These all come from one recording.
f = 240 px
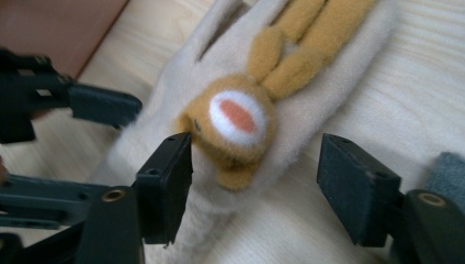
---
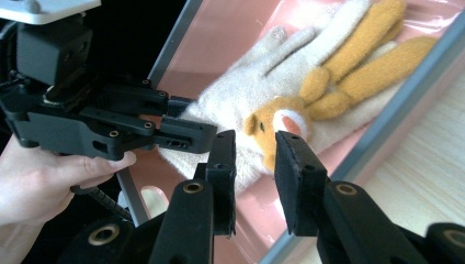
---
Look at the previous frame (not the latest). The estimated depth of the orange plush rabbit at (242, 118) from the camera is 9.6 cm.
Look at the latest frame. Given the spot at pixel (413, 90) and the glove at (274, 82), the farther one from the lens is the glove at (274, 82).
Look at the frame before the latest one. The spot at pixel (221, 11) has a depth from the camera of 13.5 cm.
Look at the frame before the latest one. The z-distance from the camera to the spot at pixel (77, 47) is 20.8 cm.
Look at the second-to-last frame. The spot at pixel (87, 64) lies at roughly 22.7 cm from the camera.
